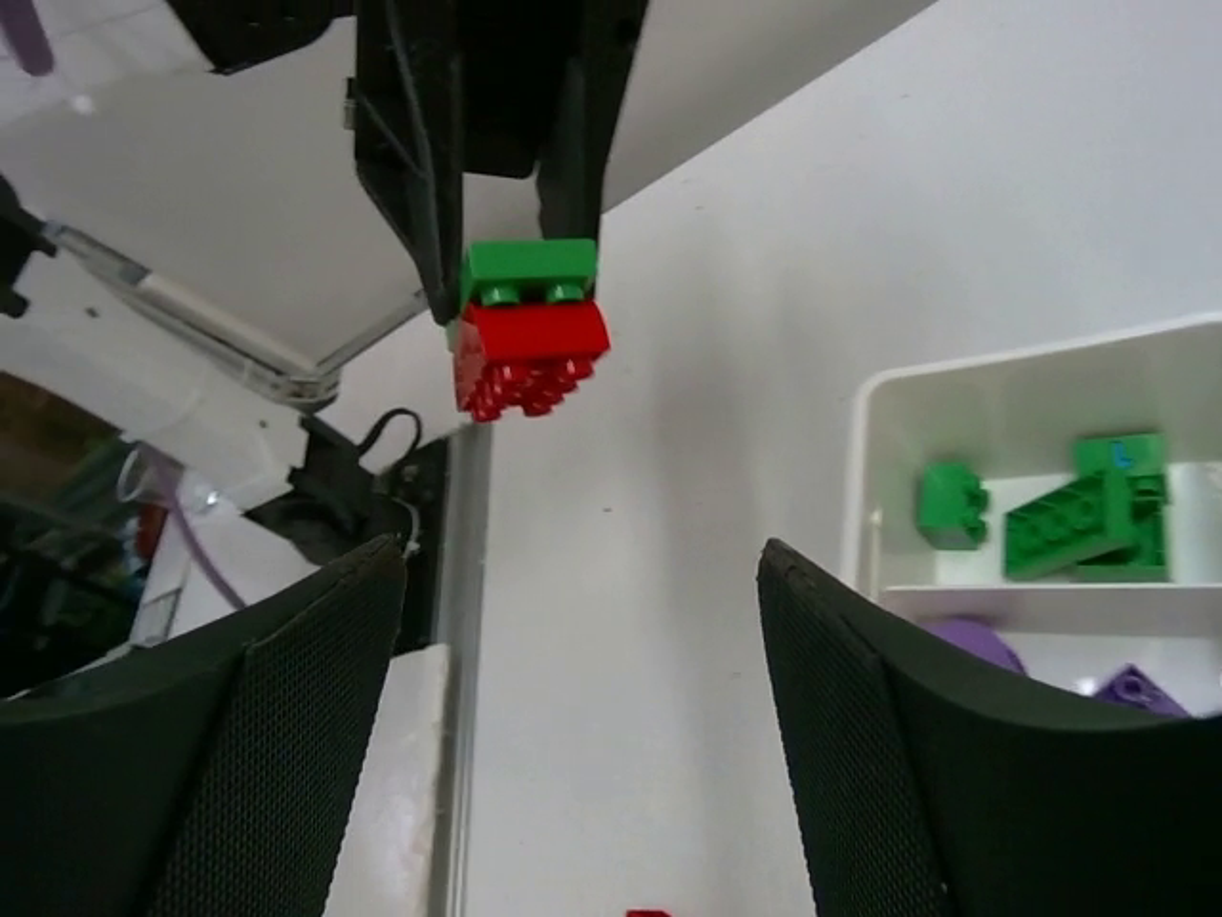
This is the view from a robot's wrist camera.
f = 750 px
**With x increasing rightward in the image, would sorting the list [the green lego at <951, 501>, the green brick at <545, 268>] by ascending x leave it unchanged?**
No

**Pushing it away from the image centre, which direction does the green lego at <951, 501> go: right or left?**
Right

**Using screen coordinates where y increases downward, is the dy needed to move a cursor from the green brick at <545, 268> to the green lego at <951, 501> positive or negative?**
Positive

